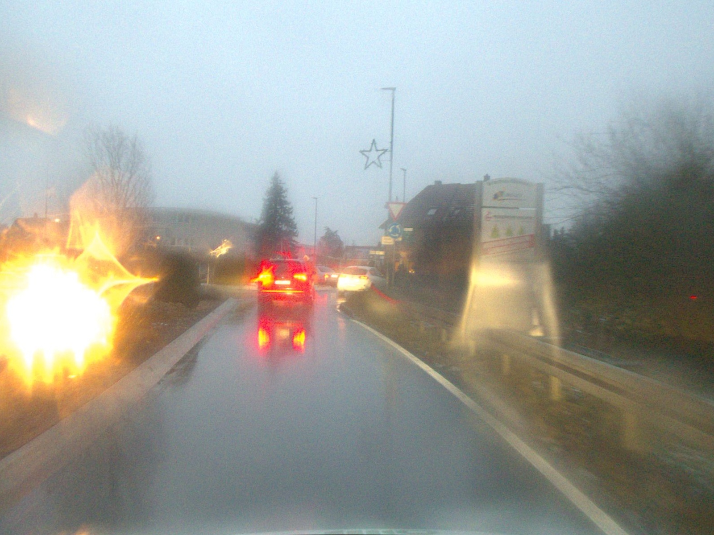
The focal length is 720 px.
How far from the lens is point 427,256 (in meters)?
27.5

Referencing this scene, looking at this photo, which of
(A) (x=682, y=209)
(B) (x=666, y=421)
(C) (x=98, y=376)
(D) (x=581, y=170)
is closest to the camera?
(B) (x=666, y=421)

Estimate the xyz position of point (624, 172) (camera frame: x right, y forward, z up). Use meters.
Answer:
(5.59, 15.15, 1.90)

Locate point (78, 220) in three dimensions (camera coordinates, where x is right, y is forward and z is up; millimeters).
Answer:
(-4309, 11078, 694)

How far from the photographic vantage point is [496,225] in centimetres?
1287

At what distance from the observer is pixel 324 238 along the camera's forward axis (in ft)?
253

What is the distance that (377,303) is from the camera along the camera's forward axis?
25.3 meters

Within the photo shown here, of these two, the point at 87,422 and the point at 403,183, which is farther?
the point at 403,183

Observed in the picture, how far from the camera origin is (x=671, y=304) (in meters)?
8.41

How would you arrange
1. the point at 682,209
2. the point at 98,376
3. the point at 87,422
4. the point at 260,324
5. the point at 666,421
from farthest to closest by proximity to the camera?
the point at 260,324 → the point at 98,376 → the point at 682,209 → the point at 87,422 → the point at 666,421

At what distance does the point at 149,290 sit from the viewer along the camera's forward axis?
11836 mm

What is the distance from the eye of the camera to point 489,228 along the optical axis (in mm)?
12884

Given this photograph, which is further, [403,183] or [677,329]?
[403,183]

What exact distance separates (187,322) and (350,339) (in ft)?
40.0

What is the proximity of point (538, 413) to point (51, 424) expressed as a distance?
187 inches

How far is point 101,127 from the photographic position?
11.2 metres

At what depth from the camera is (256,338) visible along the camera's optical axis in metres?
24.1

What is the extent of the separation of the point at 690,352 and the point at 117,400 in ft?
20.8

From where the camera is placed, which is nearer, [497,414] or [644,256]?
[497,414]

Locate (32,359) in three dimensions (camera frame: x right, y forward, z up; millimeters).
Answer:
(-4409, 9713, -1187)

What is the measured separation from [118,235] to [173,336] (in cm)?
267

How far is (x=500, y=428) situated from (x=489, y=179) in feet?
22.1

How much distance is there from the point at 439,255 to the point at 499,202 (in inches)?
586
